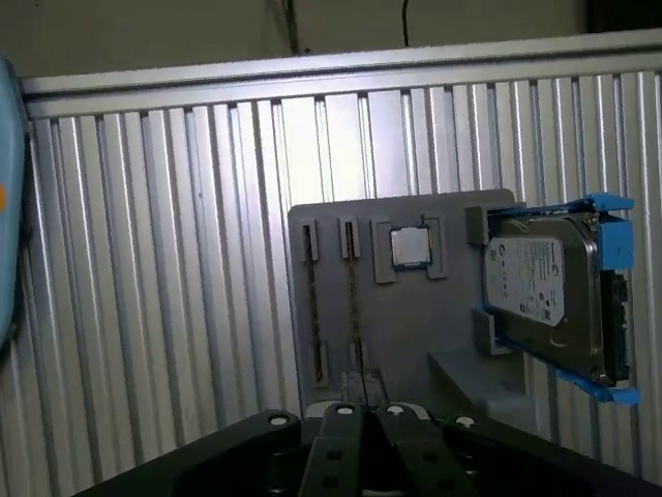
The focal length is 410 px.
Find the distance between the surface at (97,123) and the camera. Measure in cm.
=> 36.6 cm.
Find the distance between the surface at (102,22) and the camera. Measure in cm.
=> 95.8 cm.
Find the distance between the surface at (467,477) and the camera. Measure in cm.
=> 7.3 cm.
Find the distance between the surface at (510,283) and the camera. Measure in cm.
=> 31.9 cm.
